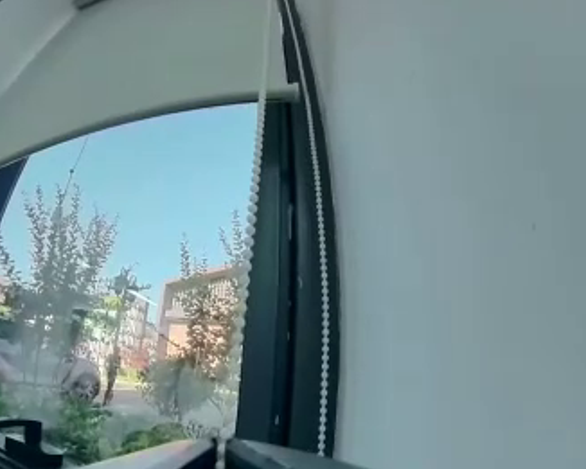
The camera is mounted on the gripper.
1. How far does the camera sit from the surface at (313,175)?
The surface at (313,175) has a depth from the camera of 11.6 inches.
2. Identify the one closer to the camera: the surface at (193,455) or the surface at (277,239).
Of the surface at (277,239) and the surface at (193,455), the one nearer the lens is the surface at (193,455).
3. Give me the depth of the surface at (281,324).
The range from the camera to the surface at (281,324) is 10.0 inches.
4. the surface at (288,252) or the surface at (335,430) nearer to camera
Of the two, the surface at (288,252) and the surface at (335,430), the one nearest the camera is the surface at (335,430).
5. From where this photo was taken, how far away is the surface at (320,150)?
In this image, the depth of the surface at (320,150) is roughly 12.2 inches.
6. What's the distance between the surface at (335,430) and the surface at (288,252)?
The distance from the surface at (335,430) to the surface at (288,252) is 7.1 inches.
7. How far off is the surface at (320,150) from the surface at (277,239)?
The surface at (320,150) lies at a distance from the surface at (277,239) of about 4.3 inches.
